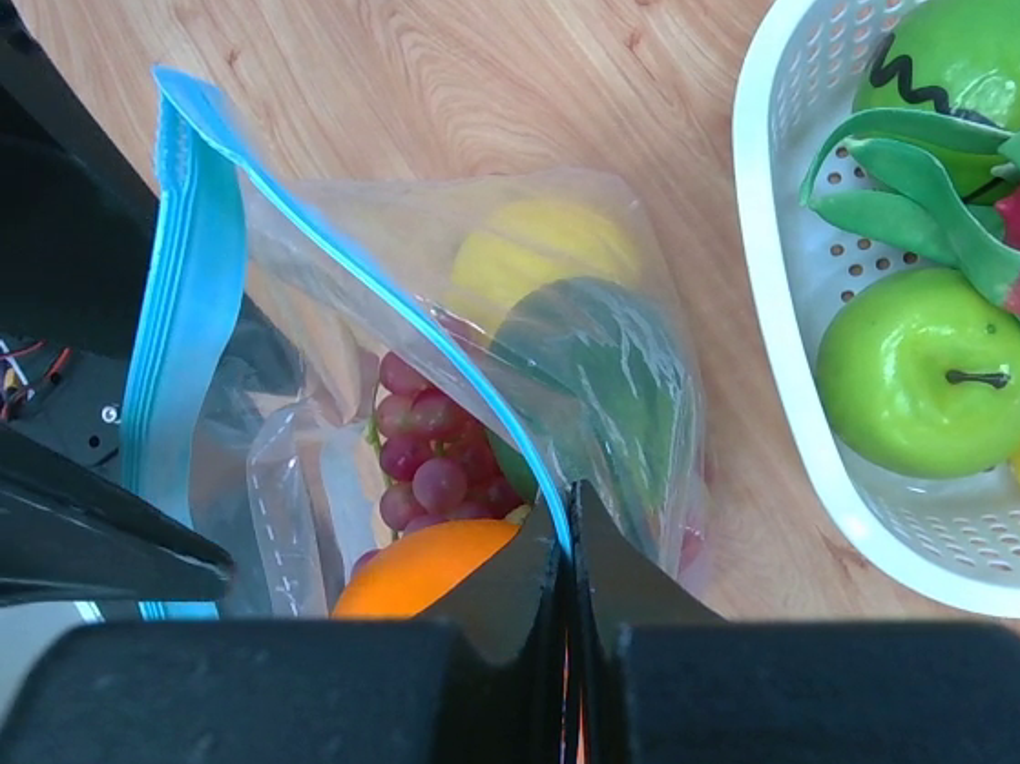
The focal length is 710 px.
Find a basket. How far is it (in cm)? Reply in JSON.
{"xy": [971, 544], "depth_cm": 26.6}
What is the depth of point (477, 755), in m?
0.044
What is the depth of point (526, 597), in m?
0.085
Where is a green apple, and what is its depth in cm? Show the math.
Pixel: (935, 382)
Edge pixels: (842, 310), (1016, 449)
Apparent span = √((1016 − 842)² + (449 − 310)²) = 223 px
Physical span ≈ 7.7 cm
Distance = focal length × physical span / apparent span = 710 × 7.7 / 223 = 24.5 cm
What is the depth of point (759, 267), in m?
0.240
